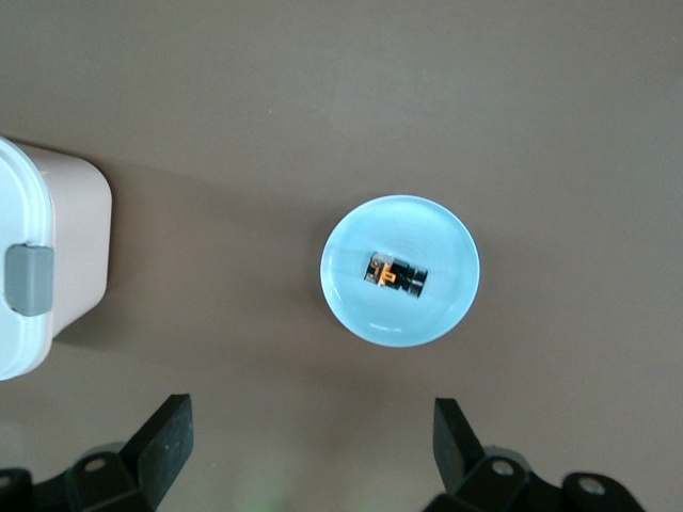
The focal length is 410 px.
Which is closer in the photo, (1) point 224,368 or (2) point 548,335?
(2) point 548,335

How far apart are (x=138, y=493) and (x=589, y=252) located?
1.683ft

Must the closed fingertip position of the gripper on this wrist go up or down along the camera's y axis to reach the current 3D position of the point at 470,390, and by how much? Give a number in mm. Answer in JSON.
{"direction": "down", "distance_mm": 113}

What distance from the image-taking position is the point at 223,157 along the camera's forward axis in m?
0.480

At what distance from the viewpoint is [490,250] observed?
1.593 ft

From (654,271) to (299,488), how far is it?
0.544 m

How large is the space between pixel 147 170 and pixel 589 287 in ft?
1.788

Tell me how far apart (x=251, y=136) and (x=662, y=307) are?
0.525m

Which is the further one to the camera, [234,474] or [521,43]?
[234,474]

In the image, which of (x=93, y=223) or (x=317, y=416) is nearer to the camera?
(x=93, y=223)

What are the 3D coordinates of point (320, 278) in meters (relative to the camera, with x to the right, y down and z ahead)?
(-0.029, 0.026, 0.510)

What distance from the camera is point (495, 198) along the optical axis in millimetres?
470

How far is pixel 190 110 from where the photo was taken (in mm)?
469

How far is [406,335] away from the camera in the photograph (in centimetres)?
50.7

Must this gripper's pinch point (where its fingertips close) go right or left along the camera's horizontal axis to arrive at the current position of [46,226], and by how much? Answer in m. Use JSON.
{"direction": "left", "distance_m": 0.253}

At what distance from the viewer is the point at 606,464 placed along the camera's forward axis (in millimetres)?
546

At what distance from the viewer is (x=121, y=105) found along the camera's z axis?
473mm

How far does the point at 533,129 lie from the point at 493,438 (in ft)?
1.298

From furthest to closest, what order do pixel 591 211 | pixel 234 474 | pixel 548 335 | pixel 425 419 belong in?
pixel 234 474
pixel 425 419
pixel 548 335
pixel 591 211

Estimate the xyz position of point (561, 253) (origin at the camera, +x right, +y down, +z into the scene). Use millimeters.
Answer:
(255, -5, 480)

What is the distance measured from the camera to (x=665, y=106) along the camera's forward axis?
0.433 meters

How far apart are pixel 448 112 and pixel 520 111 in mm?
77

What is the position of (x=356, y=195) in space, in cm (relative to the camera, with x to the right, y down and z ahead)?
(1.5, -7.2, 48.1)

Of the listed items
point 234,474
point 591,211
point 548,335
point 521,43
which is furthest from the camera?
point 234,474

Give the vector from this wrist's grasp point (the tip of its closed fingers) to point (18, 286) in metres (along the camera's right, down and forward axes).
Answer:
(-0.280, -0.034, 0.201)

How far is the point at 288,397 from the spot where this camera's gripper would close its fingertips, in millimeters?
416

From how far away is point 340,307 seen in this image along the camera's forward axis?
0.502 metres
